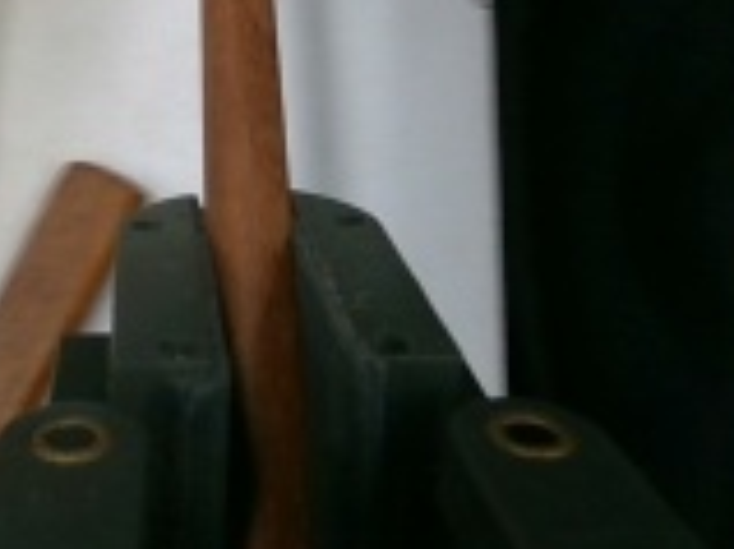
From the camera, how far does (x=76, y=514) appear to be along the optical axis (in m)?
0.061

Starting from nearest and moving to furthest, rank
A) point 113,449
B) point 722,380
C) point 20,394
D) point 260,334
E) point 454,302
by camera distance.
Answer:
point 113,449 < point 260,334 < point 20,394 < point 454,302 < point 722,380

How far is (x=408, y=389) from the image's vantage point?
0.077m

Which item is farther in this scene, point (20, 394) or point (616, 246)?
point (616, 246)

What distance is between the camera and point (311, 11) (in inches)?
7.71

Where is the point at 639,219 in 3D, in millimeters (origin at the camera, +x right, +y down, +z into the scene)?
(61, -13, 248)

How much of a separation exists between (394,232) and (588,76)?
9.8cm

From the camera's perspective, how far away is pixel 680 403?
23.6 centimetres

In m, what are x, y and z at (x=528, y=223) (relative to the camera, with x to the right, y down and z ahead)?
(0.036, -0.012, 0.246)

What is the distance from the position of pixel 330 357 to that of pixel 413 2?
5.26 inches

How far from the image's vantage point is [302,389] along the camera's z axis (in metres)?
0.090

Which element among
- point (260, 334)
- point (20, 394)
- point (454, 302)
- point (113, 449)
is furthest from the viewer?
point (454, 302)

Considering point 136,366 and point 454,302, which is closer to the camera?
point 136,366

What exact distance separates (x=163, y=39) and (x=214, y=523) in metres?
0.130

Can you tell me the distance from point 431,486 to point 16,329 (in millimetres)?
101

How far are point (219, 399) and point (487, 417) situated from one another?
19 mm

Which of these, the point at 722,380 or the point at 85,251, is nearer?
the point at 85,251

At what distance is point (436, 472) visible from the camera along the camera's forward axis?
79 mm

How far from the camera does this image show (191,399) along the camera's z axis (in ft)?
0.248

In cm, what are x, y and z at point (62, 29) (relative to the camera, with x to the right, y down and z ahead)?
(-5.8, -4.7, 18.3)

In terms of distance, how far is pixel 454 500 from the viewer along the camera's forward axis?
0.235ft

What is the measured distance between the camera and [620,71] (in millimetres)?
262

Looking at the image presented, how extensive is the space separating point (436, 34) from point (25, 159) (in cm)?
8.3
